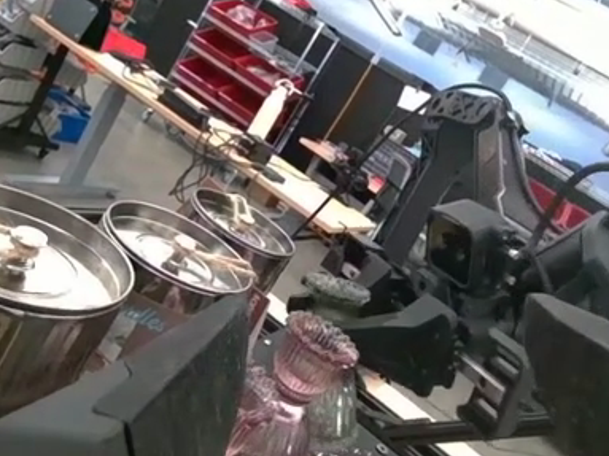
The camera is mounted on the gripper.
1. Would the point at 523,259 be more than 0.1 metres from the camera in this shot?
Yes.
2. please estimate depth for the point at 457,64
About 4.29 metres.
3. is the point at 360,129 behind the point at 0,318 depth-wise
Yes.
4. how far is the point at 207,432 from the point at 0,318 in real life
About 0.10 metres.
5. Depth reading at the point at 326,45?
About 4.53 metres.
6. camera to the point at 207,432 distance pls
About 0.08 metres.
